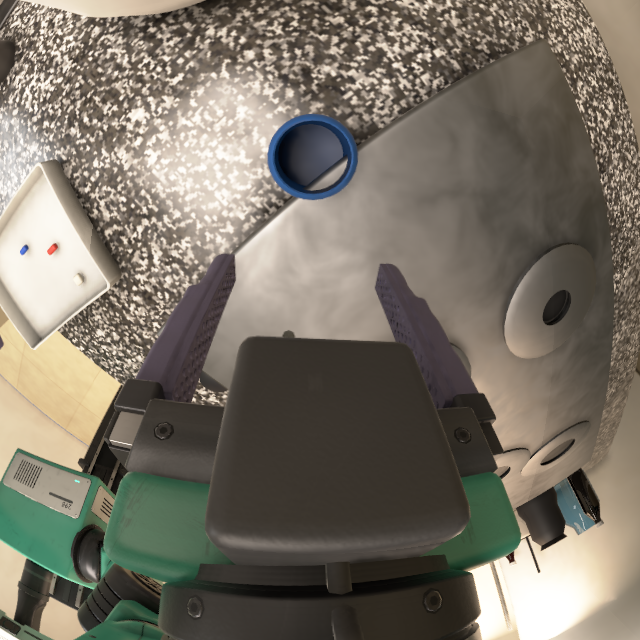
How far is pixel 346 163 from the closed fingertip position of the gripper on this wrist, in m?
0.103

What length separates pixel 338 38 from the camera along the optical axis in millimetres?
168

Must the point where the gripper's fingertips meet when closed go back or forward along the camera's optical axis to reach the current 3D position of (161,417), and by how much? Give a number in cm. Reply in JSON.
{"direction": "back", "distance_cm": 10.9}

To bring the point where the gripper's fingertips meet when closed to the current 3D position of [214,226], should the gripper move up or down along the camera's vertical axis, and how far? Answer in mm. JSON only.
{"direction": "up", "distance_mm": 59}

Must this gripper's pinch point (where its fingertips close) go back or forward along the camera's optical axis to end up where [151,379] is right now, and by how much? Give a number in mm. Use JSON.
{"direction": "back", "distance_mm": 88}

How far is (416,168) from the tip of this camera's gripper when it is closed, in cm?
13.2

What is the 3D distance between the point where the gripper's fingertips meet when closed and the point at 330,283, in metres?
0.096

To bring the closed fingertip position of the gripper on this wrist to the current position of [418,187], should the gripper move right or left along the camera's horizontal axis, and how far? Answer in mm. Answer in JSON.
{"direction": "right", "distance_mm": 87}

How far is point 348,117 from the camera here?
0.210 meters

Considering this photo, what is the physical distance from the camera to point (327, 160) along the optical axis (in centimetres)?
22.8

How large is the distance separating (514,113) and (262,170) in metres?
0.231

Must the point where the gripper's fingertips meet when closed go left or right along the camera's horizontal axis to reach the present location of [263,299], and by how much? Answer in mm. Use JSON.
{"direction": "left", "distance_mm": 44}

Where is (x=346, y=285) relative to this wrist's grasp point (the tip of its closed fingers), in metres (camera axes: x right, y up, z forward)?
(0.031, 0.003, 0.096)

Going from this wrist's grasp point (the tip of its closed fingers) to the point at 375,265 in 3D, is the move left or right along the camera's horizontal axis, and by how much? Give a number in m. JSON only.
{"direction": "right", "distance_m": 0.056}

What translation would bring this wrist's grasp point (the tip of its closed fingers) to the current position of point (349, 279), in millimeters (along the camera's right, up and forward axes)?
(33, 8, 93)

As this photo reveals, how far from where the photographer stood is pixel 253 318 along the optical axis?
27.5 cm

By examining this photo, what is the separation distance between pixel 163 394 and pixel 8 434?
2.981 metres

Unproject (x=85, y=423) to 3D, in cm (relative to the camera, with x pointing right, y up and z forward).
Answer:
(-191.7, -84.6, 180.3)

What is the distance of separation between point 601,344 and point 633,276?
14.2cm

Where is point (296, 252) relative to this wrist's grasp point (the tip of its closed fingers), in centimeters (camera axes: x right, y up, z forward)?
(-1.2, 2.8, 7.6)
